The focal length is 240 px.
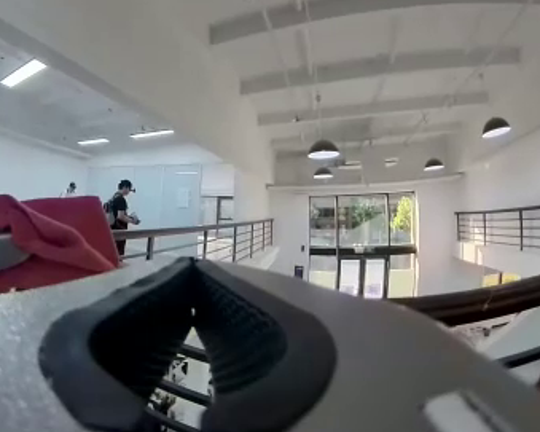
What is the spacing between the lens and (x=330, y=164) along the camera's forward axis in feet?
22.326

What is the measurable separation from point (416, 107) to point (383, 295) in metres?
5.469

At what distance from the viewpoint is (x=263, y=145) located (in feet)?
19.991

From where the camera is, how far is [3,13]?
0.417m

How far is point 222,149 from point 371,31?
2.826 m

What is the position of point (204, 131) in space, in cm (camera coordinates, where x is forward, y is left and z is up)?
(281.2, 79.3, 104.4)

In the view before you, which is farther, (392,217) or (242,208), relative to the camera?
(392,217)

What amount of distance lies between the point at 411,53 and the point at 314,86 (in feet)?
5.872

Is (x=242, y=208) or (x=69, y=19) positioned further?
(x=242, y=208)

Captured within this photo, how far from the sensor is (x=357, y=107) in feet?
16.171

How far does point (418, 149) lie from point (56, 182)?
33.934ft

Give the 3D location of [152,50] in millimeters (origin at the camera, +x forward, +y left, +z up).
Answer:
(1621, 1007, 1467)

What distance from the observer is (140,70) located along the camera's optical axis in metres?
1.538

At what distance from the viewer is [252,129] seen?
5.024 meters

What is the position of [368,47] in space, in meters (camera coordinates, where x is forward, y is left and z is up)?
(3.206, -1.717, 2.451)

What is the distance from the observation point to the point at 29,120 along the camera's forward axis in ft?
11.881

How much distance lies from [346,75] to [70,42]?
13.255 feet

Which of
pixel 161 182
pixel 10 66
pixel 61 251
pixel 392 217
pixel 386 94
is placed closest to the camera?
pixel 61 251

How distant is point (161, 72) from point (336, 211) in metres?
6.903

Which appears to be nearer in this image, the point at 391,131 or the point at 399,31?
the point at 399,31

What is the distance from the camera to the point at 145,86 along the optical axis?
1.640 meters

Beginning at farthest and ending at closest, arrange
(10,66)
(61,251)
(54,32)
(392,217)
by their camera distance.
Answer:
(392,217) > (10,66) > (54,32) > (61,251)

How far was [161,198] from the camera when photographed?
542.6cm
